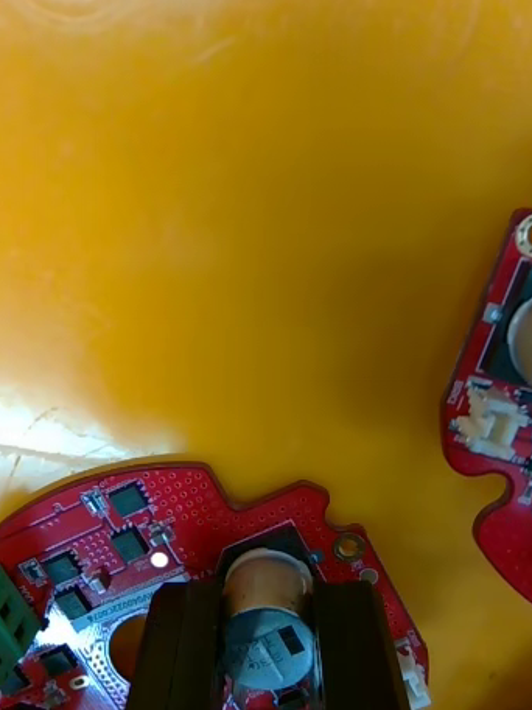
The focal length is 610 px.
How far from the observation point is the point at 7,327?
0.10m

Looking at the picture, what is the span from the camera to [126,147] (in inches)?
3.30

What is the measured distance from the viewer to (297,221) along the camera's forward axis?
0.09 metres

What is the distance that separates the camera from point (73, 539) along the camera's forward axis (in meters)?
0.11

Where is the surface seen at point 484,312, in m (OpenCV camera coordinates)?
(0.031, -0.006, 0.085)

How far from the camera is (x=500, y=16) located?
2.98 inches

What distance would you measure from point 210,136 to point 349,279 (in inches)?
1.15

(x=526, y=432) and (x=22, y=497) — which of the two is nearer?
(x=526, y=432)

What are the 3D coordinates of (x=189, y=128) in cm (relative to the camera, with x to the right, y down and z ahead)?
(-1.1, -3.1, 8.2)

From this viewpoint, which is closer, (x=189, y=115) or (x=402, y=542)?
(x=189, y=115)

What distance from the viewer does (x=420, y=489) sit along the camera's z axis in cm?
11.0

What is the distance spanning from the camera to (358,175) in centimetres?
8.5

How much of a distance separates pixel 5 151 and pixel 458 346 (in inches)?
2.90

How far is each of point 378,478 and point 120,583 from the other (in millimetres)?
51

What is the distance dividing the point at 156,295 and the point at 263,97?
0.03 m

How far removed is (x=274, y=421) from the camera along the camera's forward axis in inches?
4.09

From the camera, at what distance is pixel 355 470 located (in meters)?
0.11

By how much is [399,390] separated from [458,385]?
1.4cm

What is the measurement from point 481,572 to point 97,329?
0.278 ft

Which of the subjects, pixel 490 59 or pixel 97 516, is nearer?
pixel 490 59

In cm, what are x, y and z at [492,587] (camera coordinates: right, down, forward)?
(4.4, 4.5, 12.1)
